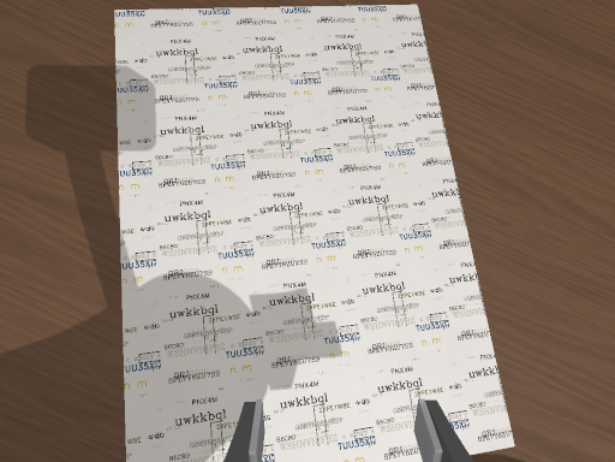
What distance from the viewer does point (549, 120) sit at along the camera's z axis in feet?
0.91

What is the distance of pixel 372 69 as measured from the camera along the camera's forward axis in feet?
0.89

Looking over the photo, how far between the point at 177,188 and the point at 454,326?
0.19 m

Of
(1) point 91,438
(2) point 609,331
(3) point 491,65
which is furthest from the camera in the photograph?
(3) point 491,65

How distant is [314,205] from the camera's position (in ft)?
0.80

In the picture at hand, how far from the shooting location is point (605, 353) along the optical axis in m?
0.24

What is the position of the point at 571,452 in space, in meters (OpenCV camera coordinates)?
(0.152, 0.128, 0.228)

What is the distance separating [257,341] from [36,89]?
20.2 cm

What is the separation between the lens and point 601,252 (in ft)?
0.85

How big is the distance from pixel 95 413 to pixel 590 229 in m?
0.32

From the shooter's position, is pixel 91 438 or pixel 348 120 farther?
pixel 348 120

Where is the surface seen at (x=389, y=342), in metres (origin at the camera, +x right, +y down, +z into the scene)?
(0.048, 0.065, 0.230)

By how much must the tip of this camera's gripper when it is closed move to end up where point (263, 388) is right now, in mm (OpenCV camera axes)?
(-35, 26, 87)

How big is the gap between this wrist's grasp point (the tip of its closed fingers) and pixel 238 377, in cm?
10.2

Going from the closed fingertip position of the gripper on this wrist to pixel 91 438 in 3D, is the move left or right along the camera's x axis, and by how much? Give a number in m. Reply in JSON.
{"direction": "left", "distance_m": 0.121}

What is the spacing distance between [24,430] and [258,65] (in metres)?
0.24

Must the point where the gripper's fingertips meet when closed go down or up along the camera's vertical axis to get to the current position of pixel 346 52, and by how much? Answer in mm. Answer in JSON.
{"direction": "up", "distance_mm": 183}

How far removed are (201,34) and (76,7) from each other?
81 millimetres

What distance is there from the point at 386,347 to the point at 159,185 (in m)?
0.16

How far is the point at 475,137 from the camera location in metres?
0.27

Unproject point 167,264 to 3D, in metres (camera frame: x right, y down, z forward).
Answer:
(-0.080, 0.019, 0.226)

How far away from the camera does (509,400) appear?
0.757ft

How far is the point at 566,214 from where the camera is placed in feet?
0.86

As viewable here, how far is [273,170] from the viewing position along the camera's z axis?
246 mm

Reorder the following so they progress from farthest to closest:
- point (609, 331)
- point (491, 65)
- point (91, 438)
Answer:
1. point (491, 65)
2. point (609, 331)
3. point (91, 438)

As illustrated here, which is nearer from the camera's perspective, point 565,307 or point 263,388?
point 263,388

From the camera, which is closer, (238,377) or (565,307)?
(238,377)
